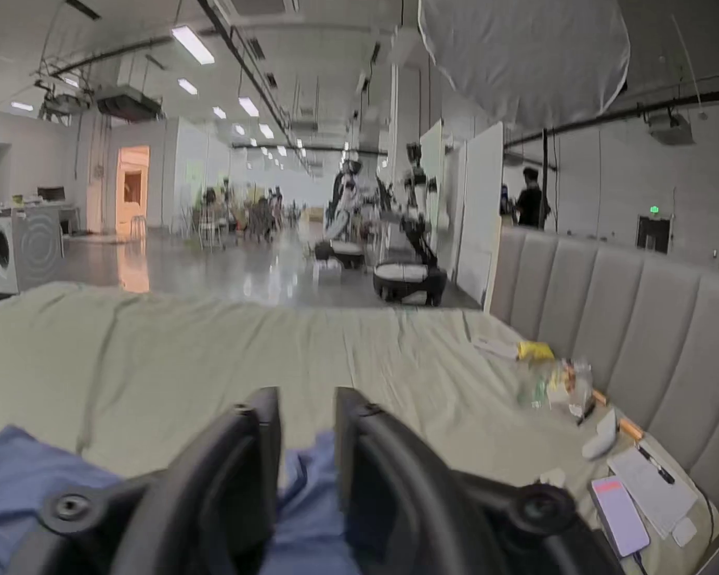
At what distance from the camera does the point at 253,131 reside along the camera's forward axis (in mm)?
6750

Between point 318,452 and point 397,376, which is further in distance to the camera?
point 397,376

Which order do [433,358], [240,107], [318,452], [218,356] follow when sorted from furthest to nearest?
1. [240,107]
2. [433,358]
3. [218,356]
4. [318,452]

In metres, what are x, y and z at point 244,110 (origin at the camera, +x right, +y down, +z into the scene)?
(-2.909, -4.690, 6.416)

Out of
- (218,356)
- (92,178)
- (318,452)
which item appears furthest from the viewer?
(92,178)

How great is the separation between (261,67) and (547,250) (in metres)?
8.015

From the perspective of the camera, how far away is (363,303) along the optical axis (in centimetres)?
281.5

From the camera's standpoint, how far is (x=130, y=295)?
35.13 inches

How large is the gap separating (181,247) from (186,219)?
1.712 m

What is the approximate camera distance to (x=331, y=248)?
4.055 metres

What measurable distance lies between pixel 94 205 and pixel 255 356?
7.865 metres

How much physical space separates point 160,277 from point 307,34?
6.034m

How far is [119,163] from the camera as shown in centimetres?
529.2

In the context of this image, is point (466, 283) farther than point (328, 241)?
No

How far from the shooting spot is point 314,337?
824mm

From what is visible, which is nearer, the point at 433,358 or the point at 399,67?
the point at 433,358

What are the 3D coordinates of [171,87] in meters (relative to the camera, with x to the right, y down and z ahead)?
(-4.558, -5.088, 5.203)

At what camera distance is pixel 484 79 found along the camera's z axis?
0.946 meters

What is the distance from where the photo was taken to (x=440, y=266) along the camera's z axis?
409.8cm

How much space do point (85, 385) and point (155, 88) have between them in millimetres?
8017

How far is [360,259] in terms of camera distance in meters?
4.198

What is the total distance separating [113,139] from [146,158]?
120.7cm

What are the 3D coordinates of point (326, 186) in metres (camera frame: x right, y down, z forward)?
(-0.804, -2.577, 7.183)
